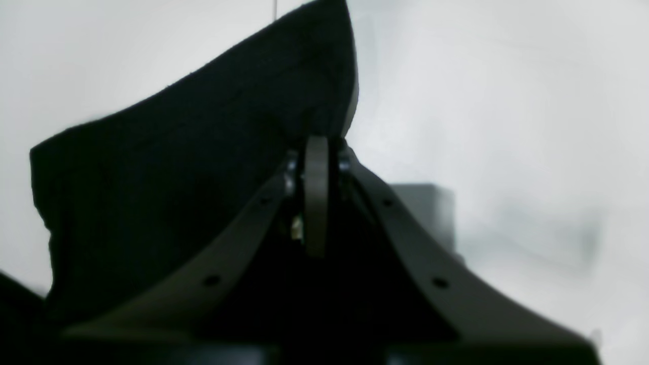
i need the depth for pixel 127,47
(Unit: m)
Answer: 0.145 m
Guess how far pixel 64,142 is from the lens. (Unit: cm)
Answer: 14.8 cm
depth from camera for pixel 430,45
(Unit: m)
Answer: 0.116 m
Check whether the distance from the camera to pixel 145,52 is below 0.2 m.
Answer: yes
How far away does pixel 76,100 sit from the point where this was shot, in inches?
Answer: 6.0 in
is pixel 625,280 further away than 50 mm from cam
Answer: yes
